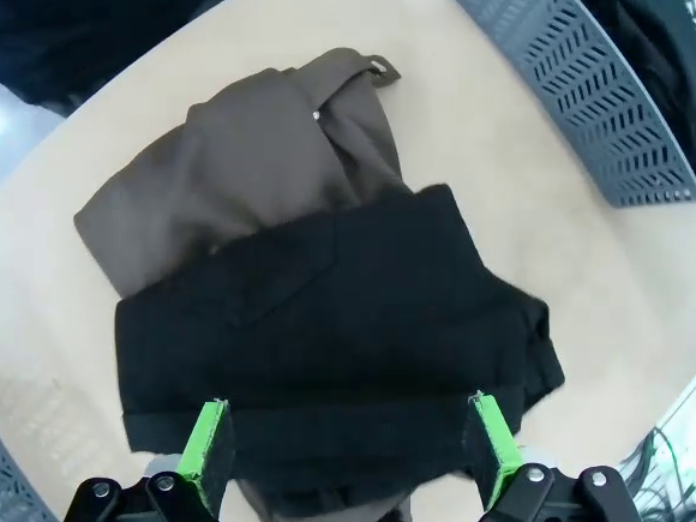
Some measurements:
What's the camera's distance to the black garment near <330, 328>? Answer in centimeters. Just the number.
24
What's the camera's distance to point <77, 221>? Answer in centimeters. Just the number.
28
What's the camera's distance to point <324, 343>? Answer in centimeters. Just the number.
24
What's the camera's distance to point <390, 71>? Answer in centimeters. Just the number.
33
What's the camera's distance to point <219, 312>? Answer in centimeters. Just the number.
25
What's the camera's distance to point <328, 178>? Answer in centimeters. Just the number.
26
